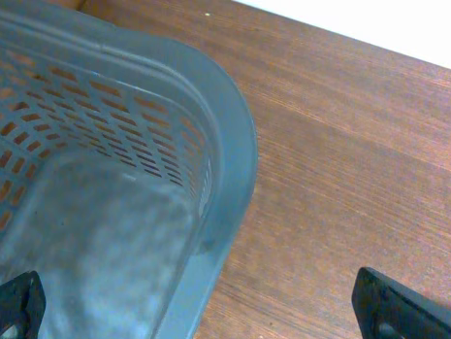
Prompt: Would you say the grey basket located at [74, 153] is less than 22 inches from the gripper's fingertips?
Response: Yes

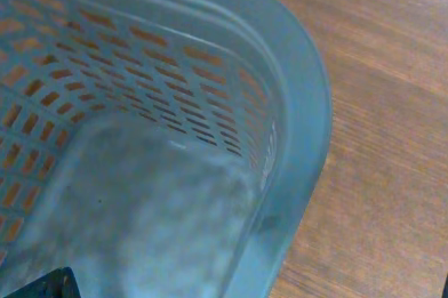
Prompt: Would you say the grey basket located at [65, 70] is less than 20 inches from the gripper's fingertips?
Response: Yes

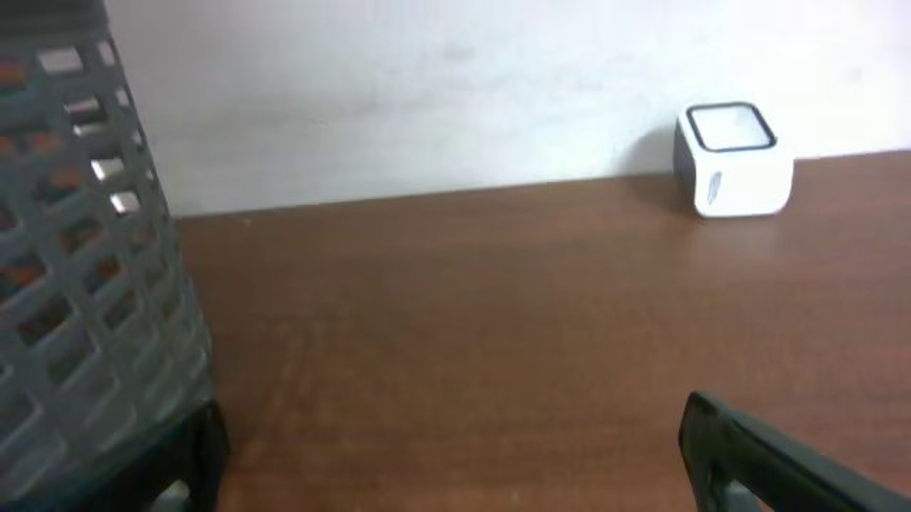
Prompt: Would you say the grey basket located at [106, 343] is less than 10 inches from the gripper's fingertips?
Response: Yes

